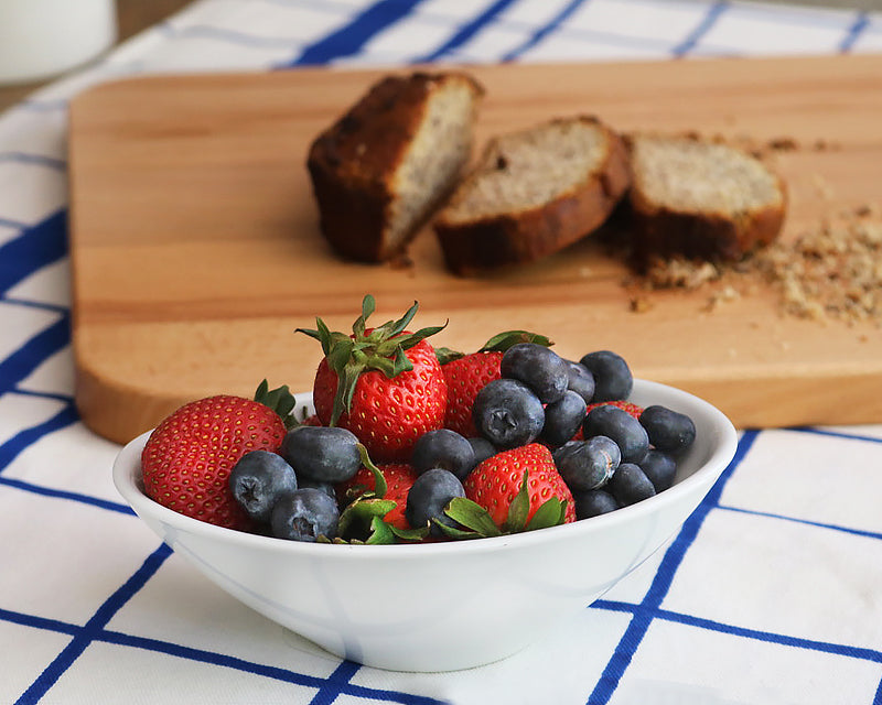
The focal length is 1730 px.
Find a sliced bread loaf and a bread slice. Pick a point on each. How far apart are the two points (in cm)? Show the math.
Sliced bread loaf: at (393, 162), depth ≈ 60.3 cm
Bread slice: at (534, 195), depth ≈ 60.3 cm
Offset across the image ≈ 5.0 cm
Depth offset = 60.3 − 60.3 = 0.0 cm
Total distance = √(offset across the image² + depth offset²) = √(5.0² + 0.0²) = 5.0 cm
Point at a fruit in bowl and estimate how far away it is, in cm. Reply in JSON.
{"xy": [427, 491], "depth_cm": 37.4}
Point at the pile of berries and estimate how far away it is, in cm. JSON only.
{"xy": [419, 441], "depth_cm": 38.9}
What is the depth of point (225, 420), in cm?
39.3
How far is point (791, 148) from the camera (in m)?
0.68
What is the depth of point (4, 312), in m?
0.58
